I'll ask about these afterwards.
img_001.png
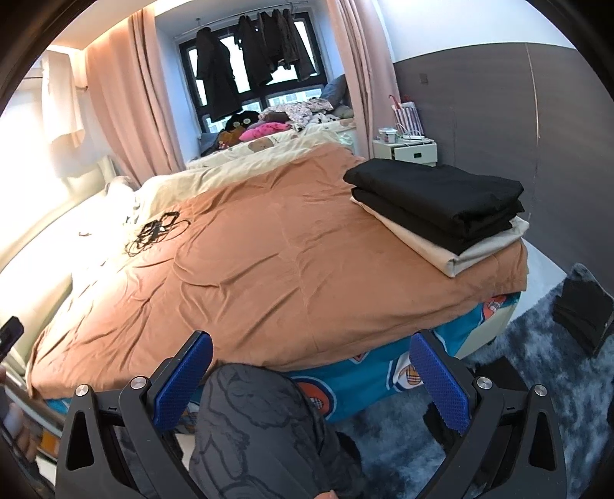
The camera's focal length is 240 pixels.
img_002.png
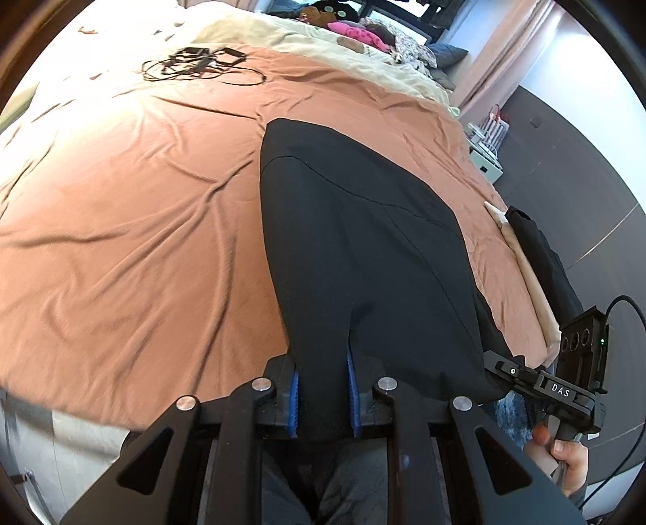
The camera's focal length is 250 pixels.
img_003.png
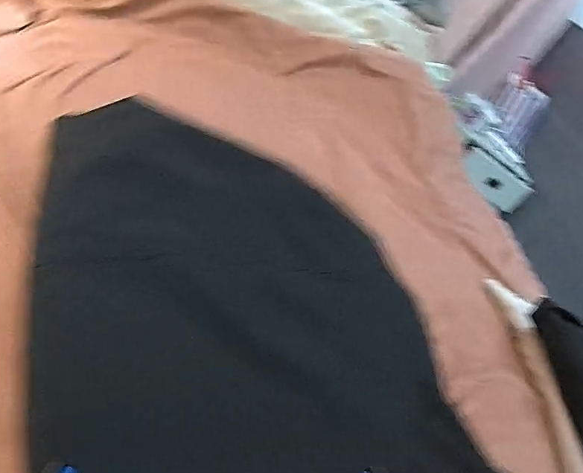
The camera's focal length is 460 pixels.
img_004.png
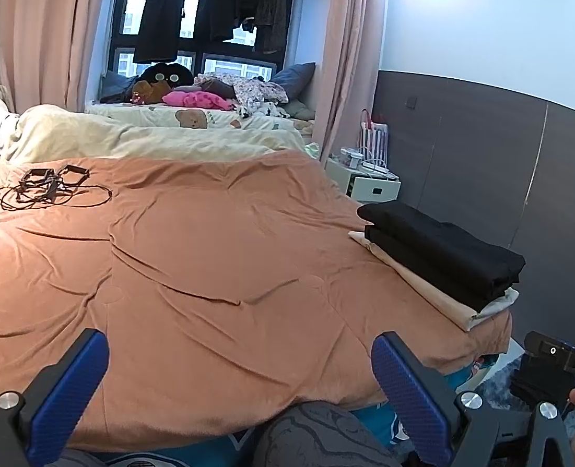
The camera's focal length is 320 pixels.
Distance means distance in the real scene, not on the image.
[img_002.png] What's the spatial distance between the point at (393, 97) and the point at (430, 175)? Just about 16.0 in.
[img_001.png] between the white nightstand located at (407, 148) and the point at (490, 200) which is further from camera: The white nightstand located at (407, 148) is the more distant one.
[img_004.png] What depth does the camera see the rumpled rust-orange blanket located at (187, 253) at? Estimated at 24.7 in.
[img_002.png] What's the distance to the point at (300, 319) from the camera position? About 4.2 in from the camera.
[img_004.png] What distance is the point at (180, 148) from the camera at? I'd estimate 46.1 in.
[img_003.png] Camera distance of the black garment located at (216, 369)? I'd estimate 10.1 in.
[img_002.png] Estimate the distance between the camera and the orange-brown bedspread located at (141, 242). I'd estimate 7.5 in.
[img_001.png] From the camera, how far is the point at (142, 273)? About 26.2 in.
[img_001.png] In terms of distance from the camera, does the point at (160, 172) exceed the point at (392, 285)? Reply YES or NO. YES
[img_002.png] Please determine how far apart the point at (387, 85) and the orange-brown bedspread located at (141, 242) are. Roughly 40.1 in.
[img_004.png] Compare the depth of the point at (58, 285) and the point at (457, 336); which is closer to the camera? The point at (58, 285) is nearer.
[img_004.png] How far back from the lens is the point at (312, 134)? Approximately 80.5 in.
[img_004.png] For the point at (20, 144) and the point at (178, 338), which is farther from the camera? The point at (20, 144) is further.
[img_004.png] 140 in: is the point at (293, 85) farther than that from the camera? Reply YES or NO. NO
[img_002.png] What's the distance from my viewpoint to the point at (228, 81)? Somewhere near 17.9 in.
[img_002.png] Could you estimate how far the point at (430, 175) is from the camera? Roughly 20.5 in from the viewpoint.
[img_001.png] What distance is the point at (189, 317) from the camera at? The depth is 17.0 in.
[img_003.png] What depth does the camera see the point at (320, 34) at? The depth is 32.3 in.
